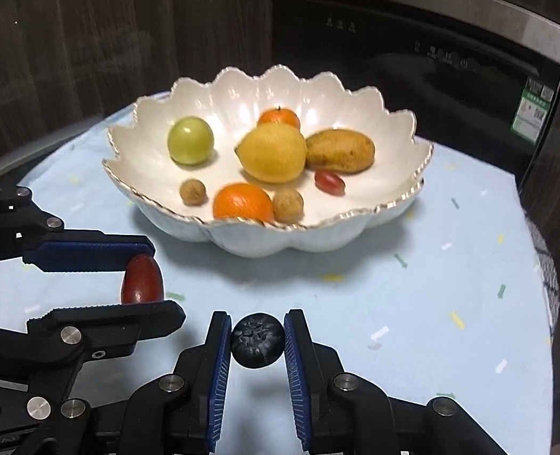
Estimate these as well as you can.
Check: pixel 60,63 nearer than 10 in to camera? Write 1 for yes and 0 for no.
0

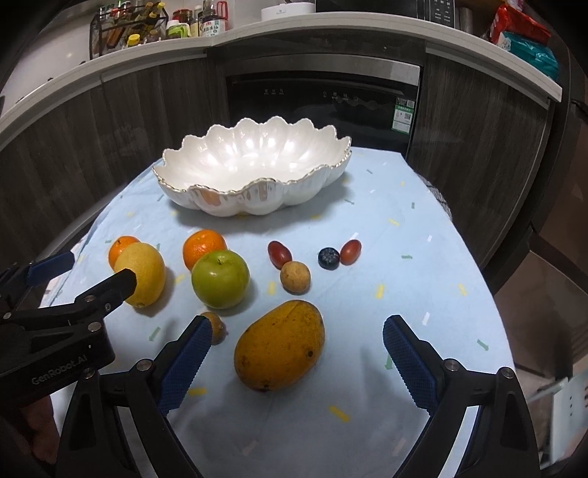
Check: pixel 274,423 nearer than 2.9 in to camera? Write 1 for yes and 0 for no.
0

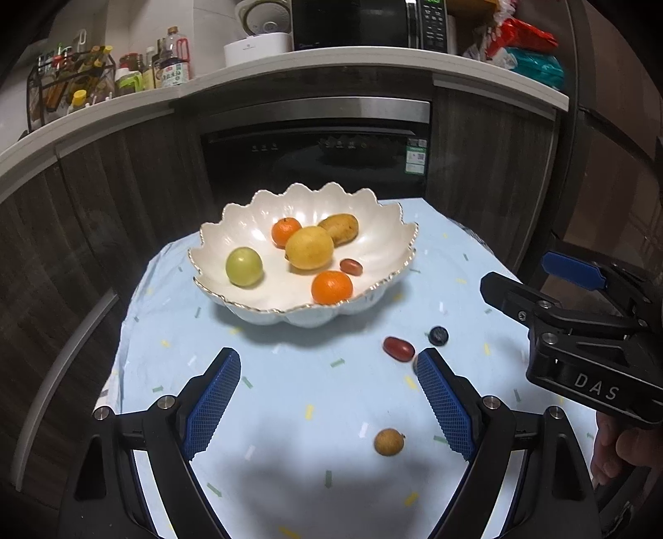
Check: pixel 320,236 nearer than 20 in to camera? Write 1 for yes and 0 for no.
1

